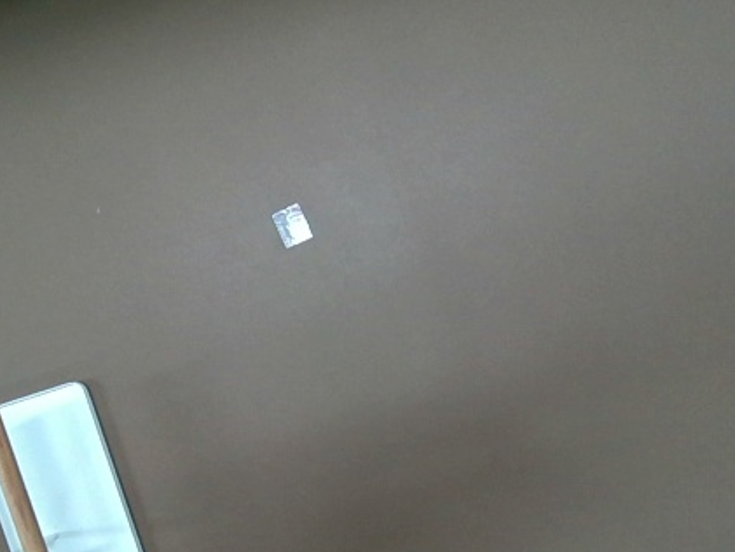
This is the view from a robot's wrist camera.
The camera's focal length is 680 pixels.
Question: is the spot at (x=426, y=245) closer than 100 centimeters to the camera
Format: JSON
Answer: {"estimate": true}

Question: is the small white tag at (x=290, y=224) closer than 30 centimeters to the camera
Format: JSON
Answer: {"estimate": false}

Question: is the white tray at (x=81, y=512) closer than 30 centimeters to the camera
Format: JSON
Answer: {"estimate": false}

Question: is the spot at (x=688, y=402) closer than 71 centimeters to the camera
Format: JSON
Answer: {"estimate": true}

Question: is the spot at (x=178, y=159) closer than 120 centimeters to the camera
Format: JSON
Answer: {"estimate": true}

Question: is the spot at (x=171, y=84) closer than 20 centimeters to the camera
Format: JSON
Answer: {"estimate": false}

